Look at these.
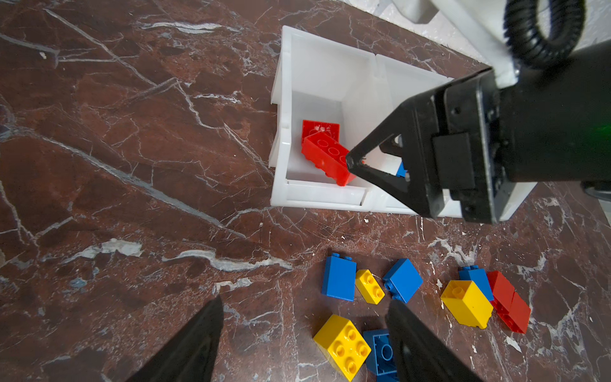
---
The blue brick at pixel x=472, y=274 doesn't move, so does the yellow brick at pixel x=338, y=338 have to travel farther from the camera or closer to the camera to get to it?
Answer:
farther
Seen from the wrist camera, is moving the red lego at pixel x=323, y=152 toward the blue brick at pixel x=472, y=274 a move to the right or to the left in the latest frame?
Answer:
right
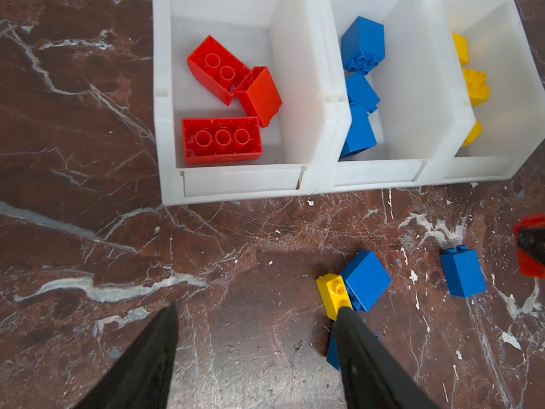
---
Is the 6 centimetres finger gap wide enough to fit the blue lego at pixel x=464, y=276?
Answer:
Yes.
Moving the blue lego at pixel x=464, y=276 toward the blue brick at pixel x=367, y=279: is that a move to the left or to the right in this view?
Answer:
left
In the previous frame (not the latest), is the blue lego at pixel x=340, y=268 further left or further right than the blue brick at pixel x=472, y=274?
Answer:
left
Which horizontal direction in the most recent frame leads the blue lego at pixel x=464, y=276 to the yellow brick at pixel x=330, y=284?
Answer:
left
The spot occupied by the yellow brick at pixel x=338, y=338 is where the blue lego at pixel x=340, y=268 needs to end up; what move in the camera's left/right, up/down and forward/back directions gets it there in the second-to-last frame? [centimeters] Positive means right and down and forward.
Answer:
-1.0, +4.4, -4.5
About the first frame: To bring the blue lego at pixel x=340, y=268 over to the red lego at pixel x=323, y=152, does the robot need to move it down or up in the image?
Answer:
up
